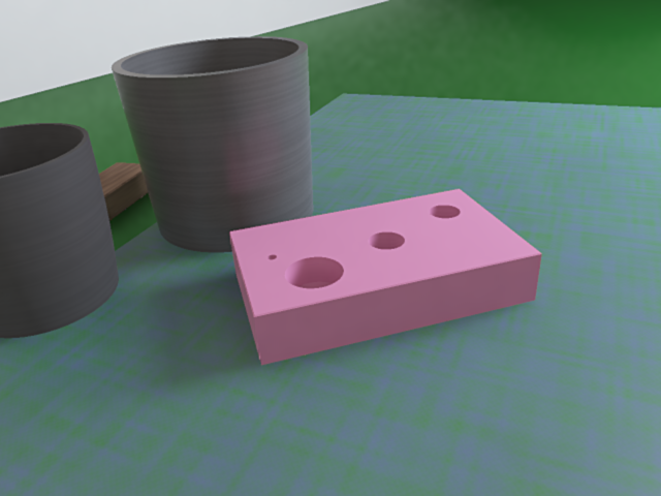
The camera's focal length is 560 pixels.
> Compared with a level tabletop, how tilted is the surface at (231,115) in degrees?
87
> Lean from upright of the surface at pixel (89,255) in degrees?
5
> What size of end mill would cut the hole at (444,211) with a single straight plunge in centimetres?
1.5
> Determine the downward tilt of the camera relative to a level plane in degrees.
30
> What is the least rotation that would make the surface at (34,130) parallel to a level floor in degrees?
88
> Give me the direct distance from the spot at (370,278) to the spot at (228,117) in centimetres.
10.7
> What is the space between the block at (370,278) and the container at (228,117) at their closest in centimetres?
2.2
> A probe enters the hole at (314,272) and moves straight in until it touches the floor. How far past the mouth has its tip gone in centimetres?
1.3
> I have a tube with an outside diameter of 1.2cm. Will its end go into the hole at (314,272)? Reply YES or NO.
YES
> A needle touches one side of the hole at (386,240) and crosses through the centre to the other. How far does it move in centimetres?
1.7
